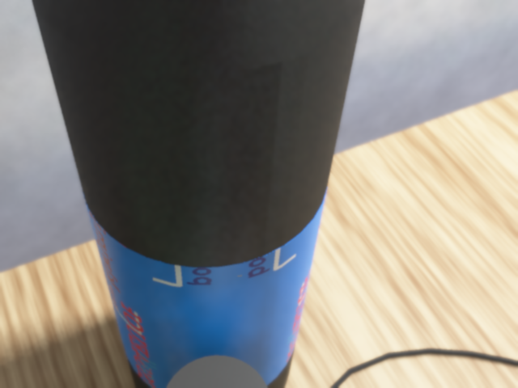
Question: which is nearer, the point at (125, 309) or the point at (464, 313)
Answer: Comparing the point at (125, 309) and the point at (464, 313), the smaller distance from the camera belongs to the point at (125, 309).

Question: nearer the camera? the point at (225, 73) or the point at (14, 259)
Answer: Out of the point at (225, 73) and the point at (14, 259), closest to the camera is the point at (225, 73).

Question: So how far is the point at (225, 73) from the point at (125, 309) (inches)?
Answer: The point at (125, 309) lies at a distance from the point at (225, 73) of about 5.3 inches.

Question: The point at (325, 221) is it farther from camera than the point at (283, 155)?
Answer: yes

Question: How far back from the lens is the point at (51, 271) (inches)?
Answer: Looking through the camera, the point at (51, 271) is about 14.6 inches away.

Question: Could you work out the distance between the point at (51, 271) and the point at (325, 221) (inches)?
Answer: The distance separating the point at (51, 271) and the point at (325, 221) is roughly 6.9 inches.

